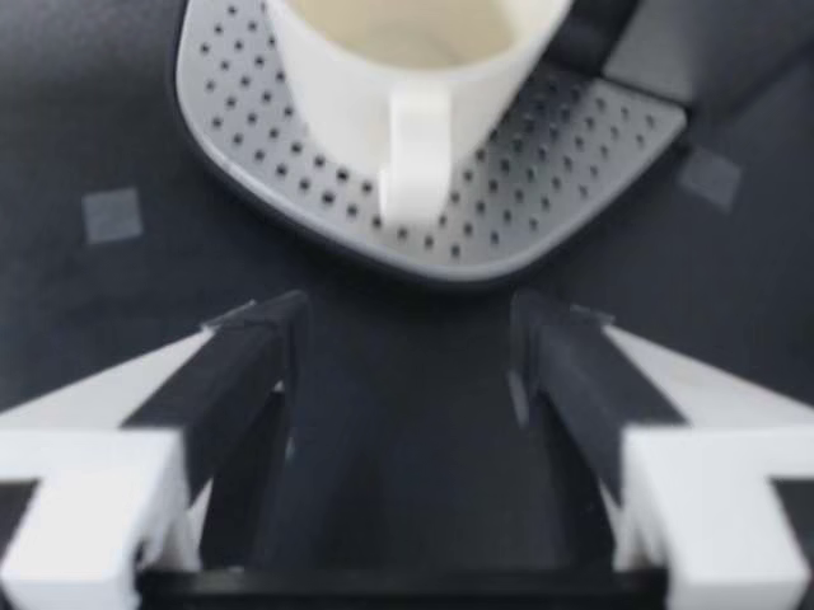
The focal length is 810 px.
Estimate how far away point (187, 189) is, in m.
0.297
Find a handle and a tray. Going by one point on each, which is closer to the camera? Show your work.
Handle: at (413, 159), depth ≈ 19.5 cm
Tray: at (536, 191), depth ≈ 27.2 cm
Depths: 19.5 < 27.2
Answer: handle
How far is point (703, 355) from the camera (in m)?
0.298
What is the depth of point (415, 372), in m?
0.290
